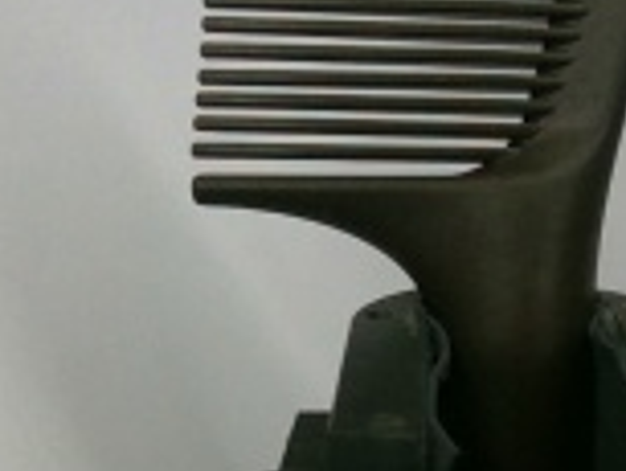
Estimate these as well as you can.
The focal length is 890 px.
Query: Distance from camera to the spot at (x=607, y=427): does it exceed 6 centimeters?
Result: yep
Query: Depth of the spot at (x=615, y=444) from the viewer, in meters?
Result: 0.083 meters
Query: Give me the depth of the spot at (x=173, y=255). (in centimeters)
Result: 20.9 centimeters
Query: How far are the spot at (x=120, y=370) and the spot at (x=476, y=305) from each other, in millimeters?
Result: 118 millimeters
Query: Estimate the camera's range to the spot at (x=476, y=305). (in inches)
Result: 3.7 inches
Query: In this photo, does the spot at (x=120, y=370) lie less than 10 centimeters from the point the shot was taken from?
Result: nope
